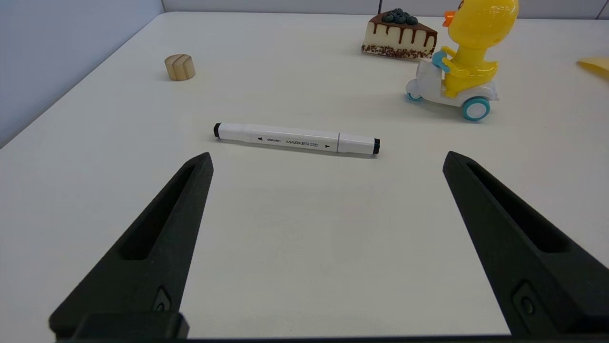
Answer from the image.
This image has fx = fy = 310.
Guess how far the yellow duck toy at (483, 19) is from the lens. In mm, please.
around 264mm
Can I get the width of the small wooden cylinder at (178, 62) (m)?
around 0.03m
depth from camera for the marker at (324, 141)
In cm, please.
around 28cm
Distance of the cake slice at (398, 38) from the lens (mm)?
around 409mm
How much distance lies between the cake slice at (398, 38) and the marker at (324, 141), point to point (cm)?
around 23cm
